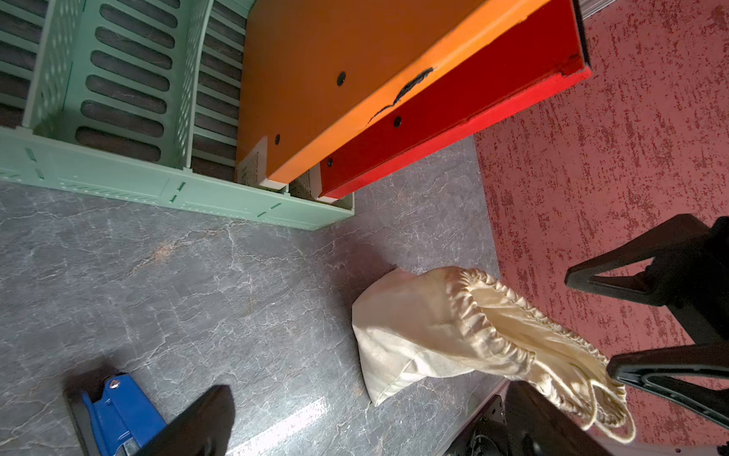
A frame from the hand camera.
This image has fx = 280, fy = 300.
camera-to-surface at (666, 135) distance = 22.0 inches.
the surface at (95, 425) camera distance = 7.8 inches.
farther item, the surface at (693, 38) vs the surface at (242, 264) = The surface at (693, 38).
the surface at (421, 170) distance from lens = 23.0 inches.
